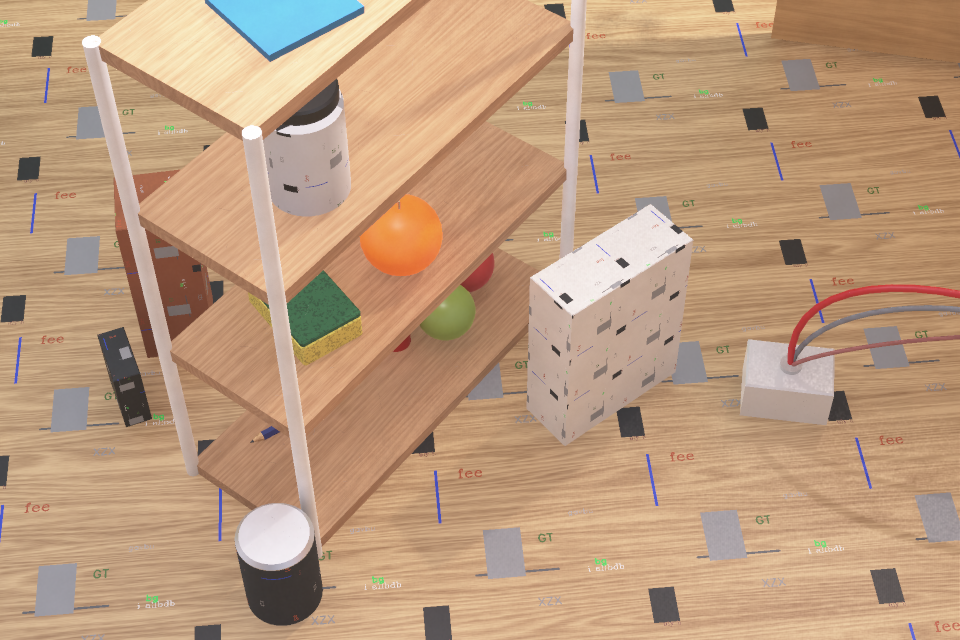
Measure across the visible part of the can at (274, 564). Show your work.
True span ≈ 7.1 cm
Edges: (241, 571), (317, 556)
Span in pixels = √((317 − 241)² + (571 − 556)²) = 77 px
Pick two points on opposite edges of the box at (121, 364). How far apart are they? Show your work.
True span ≈ 10.1 cm
Edges: (111, 331), (139, 422)
Span in pixels = √((139 − 111)² + (422 − 331)²) = 95 px
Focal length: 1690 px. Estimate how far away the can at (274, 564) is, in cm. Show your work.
Distance from the camera = focal length × true span ÷ span in pixels = 1690 × 7.1 ÷ 77 = 155.8 cm
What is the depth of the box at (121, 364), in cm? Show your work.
Distance from the camera = focal length × true span ÷ span in pixels = 1690 × 10.1 ÷ 95 = 179.7 cm
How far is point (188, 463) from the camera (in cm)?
172.5
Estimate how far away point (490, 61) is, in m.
1.56
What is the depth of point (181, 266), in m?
1.74
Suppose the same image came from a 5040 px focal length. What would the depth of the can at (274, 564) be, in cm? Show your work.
Distance from the camera = focal length × true span ÷ span in pixels = 5040 × 7.1 ÷ 77 = 464.7 cm
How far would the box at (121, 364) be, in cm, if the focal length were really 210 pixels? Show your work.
Distance from the camera = focal length × true span ÷ span in pixels = 210 × 10.1 ÷ 95 = 22.3 cm
